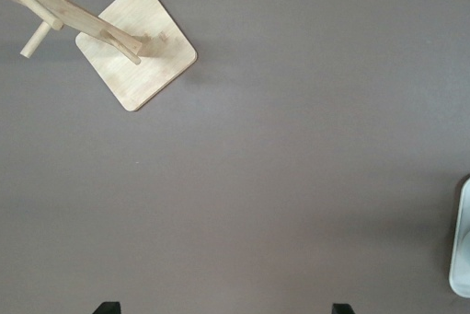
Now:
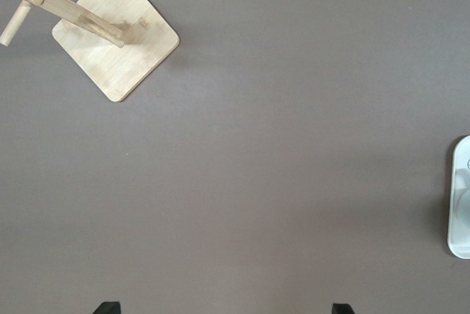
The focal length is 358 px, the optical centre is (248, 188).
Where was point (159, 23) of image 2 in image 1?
[179, 38]
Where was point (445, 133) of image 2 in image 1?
[455, 169]
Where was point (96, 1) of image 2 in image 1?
[119, 13]
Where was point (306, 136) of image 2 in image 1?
[314, 160]
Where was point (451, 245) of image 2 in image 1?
[452, 281]
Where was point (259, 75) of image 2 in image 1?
[273, 96]
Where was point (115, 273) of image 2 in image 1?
[116, 276]
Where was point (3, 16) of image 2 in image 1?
[31, 20]
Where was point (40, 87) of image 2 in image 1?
[60, 91]
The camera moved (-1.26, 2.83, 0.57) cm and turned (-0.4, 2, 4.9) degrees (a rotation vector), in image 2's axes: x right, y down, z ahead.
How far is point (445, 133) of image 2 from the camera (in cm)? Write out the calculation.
In image 1: (455, 169)
Lens distortion: small
With the camera's turn undone = (455, 169) rotated by (0.4, -2, -4.9) degrees = (436, 150)
Shift in y = 150 - 133 = 17 px
Pixels from centre = 150 - 188 = -38 px
Depth = (focal length * move down - pixels from centre * move ahead) / shift = (358 * 2.83 - (-38) * 0.57) / 17 = (1013.14 - (-21.66)) / 17 = 1034.8 / 17 = 60.9 cm
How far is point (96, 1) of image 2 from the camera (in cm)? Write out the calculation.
In image 1: (119, 13)
Lens distortion: small
With the camera's turn undone = (119, 13) rotated by (0.4, -2, -4.9) degrees = (89, 20)
Shift in y = 20 - 1 = 19 px
Pixels from centre = 20 - 188 = -168 px
Depth = (focal length * move down - pixels from centre * move ahead) / shift = (358 * 2.83 - (-168) * 0.57) / 19 = (1013.14 - (-95.76)) / 19 = 1108.9 / 19 = 58.4 cm
